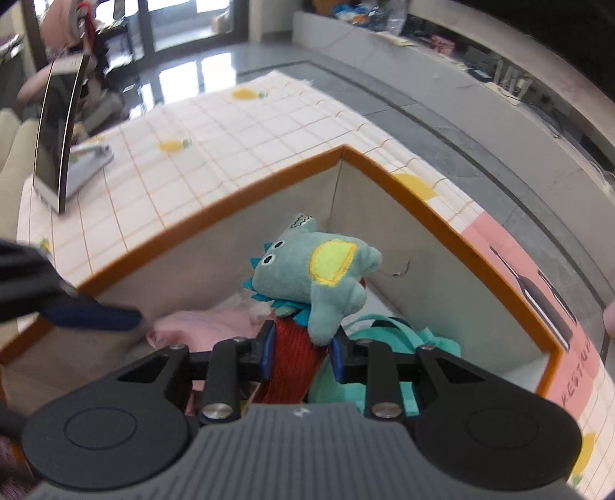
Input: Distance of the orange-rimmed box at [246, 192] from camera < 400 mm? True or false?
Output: true
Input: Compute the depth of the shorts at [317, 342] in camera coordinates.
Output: I can't find the shorts in this picture.
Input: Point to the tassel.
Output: I don't see the tassel anywhere in the frame.
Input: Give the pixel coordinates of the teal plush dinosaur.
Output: [319, 277]
